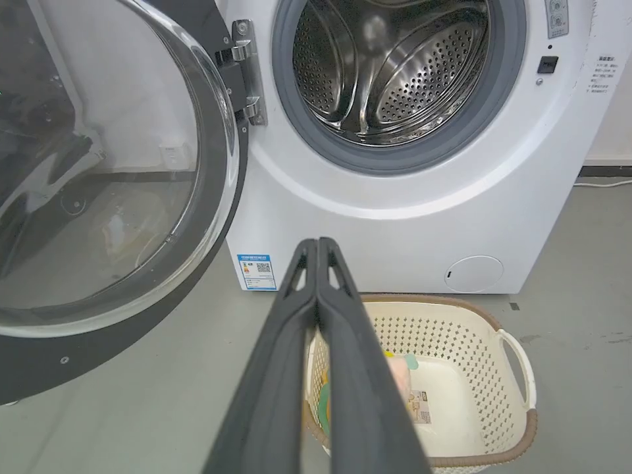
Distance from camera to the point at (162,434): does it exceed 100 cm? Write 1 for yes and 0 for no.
0
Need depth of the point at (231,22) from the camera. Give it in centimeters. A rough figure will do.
approximately 41 cm
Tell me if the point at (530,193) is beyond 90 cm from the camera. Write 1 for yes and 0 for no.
0
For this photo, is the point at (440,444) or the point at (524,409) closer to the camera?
the point at (524,409)
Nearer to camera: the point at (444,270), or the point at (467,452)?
the point at (467,452)
